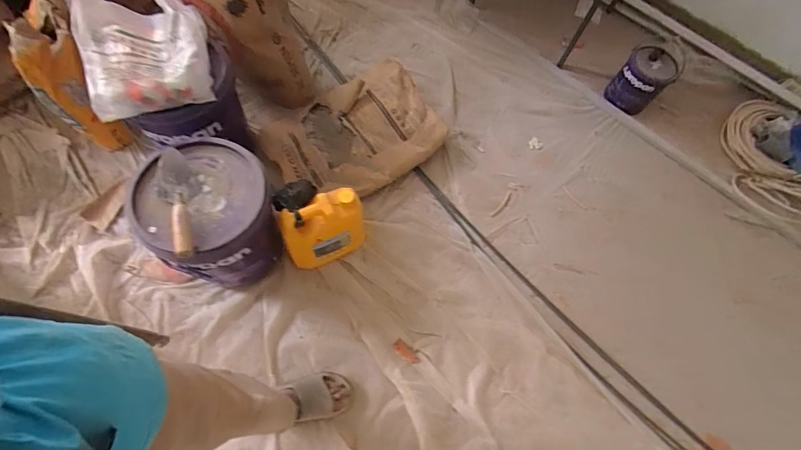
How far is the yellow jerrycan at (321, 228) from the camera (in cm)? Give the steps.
Endpoints: (284, 245), (362, 210)
Real size ≈ 24.8 cm
Size in the image = √((362 - 284)² + (245 - 210)²) = 85 px
Focal length ≈ 390 px
Distance from the camera = focal length · real size / size in the image = 390 · 24.8 / 85 = 113.8 cm
